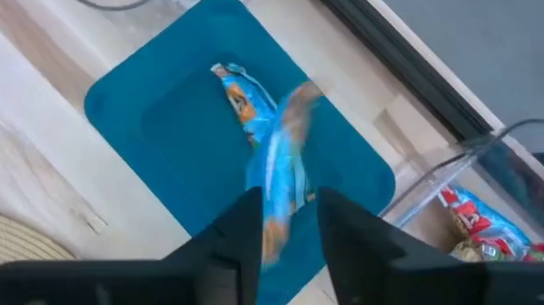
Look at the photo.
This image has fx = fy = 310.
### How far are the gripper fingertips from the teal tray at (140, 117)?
Distance is 0.183 m.

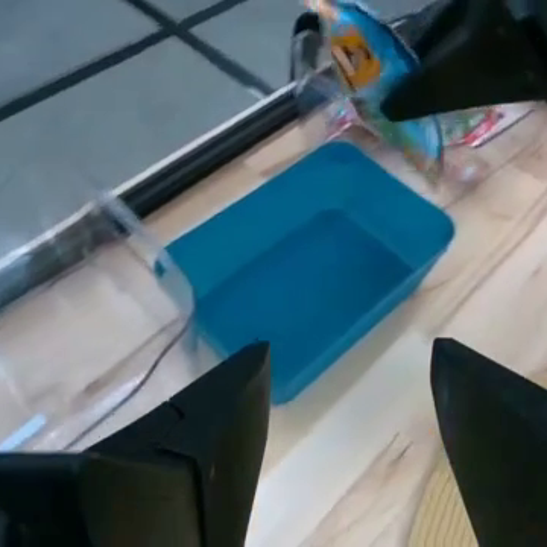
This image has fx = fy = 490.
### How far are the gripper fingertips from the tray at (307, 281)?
Distance is 0.290 m.

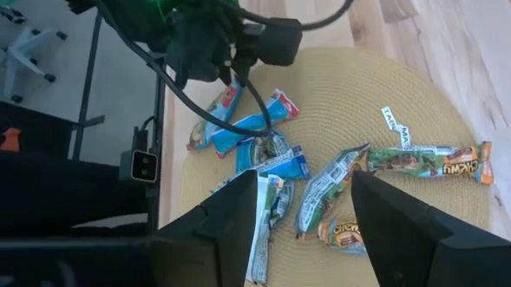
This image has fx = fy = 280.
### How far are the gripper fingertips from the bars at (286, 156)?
Distance is 0.223 m.

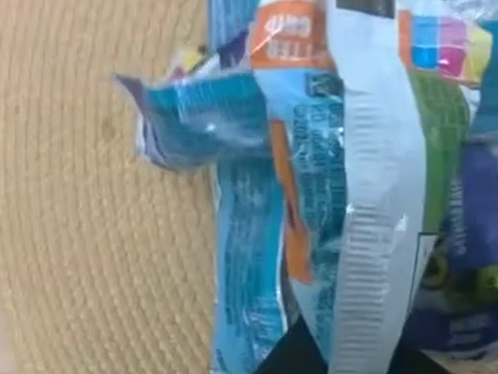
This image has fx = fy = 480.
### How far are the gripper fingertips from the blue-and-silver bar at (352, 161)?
Distance is 0.049 m.

